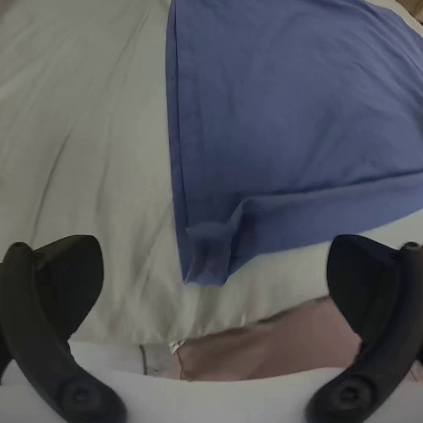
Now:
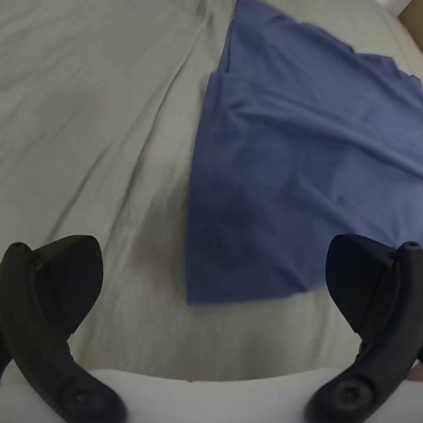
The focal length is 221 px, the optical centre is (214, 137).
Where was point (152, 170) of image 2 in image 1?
[136, 68]
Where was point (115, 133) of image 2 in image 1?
[110, 58]
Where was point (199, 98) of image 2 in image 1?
[159, 29]
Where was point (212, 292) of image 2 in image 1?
[188, 124]
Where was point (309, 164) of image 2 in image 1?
[244, 47]
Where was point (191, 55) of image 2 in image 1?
[150, 11]
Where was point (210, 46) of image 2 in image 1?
[161, 4]
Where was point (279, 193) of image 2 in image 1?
[224, 63]
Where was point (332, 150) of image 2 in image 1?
[263, 38]
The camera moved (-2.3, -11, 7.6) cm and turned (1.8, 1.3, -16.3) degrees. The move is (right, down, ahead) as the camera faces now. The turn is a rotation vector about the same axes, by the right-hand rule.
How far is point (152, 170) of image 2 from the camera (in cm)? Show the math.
Match in image 1: (136, 68)
Lens distortion: too large to triangulate
Estimated depth ~ 14.6 cm
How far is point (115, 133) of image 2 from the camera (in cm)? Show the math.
Match in image 1: (110, 58)
Lens distortion: too large to triangulate
Estimated depth ~ 15.0 cm
